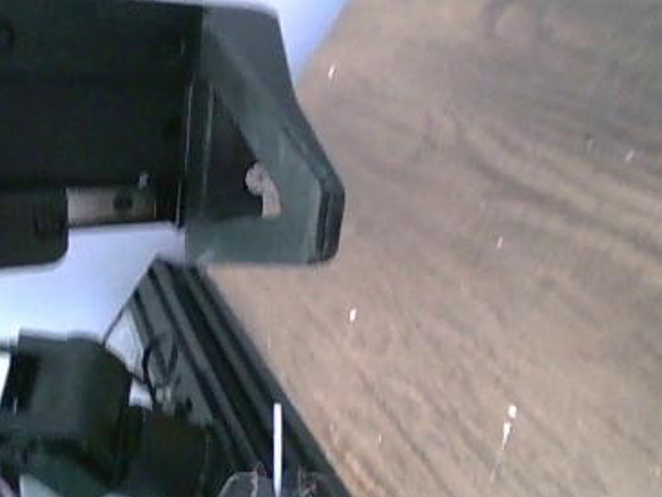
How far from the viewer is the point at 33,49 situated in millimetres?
155

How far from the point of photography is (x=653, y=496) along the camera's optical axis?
262 mm

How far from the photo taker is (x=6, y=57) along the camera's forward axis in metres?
0.153

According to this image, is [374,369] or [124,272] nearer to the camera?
[374,369]

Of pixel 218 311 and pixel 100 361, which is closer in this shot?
pixel 100 361

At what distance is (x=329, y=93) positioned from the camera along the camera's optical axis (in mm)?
602

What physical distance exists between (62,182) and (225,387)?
35.0cm

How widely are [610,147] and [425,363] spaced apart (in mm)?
139

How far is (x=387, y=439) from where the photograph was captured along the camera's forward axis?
372 millimetres

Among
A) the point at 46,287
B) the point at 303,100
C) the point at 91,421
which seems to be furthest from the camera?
the point at 46,287

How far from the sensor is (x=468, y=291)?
1.234 ft

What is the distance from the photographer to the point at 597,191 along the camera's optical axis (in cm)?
34.5

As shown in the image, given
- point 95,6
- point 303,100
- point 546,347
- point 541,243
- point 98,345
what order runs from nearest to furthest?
point 95,6, point 546,347, point 541,243, point 98,345, point 303,100

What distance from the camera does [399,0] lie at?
0.579 meters

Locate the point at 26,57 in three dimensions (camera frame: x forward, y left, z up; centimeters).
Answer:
(15.5, 6.9, 4.3)

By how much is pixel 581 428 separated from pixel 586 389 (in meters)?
0.017

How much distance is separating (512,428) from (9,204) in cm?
23.8

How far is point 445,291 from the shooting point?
390 millimetres

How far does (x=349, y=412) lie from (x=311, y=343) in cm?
6.8

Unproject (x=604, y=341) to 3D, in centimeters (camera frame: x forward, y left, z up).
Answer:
(30.5, -11.4, -3.9)

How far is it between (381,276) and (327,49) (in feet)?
0.946

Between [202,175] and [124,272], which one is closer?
[202,175]

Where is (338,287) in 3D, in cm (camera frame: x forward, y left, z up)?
(46.6, -0.4, -2.6)
